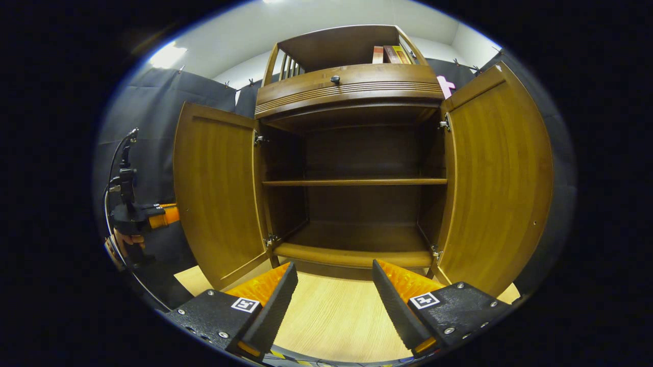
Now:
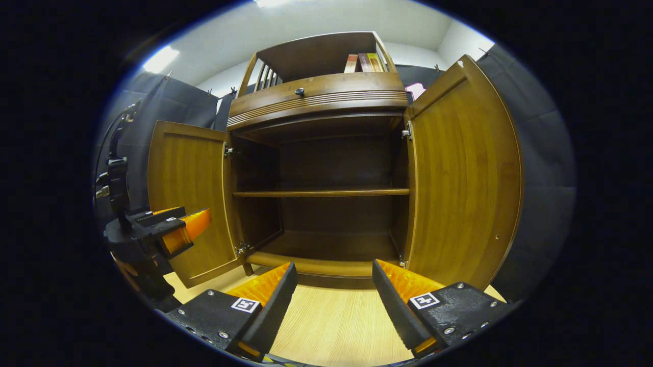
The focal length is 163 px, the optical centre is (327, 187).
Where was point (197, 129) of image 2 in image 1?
[227, 114]
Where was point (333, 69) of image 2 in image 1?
[359, 60]
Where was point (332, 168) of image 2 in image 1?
[361, 158]
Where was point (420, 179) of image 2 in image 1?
[459, 169]
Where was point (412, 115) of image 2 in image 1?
[451, 108]
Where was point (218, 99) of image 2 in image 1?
[236, 90]
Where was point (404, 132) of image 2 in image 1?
[441, 123]
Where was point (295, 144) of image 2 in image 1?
[322, 133]
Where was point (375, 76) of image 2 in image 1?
[406, 67]
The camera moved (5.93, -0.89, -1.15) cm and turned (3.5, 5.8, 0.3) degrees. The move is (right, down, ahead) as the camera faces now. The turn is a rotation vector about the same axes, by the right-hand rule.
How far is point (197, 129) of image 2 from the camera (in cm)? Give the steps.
In image 1: (227, 114)
Lens distortion: too large to triangulate
Depth ≈ 32.0 cm
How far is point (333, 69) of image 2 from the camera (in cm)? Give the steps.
In image 1: (359, 60)
Lens distortion: too large to triangulate
Depth ≈ 72.0 cm
